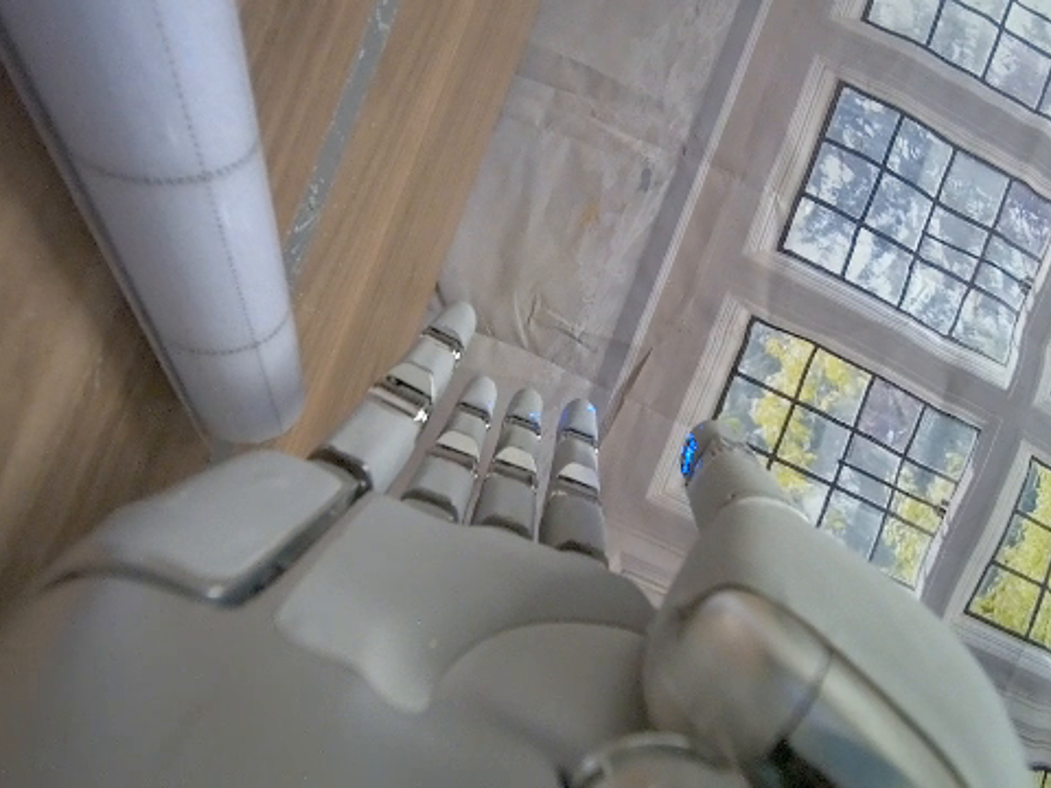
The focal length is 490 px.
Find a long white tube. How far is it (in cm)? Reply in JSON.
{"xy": [125, 66], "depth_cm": 8.2}
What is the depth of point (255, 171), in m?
0.11
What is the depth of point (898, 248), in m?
0.48
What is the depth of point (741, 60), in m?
0.47
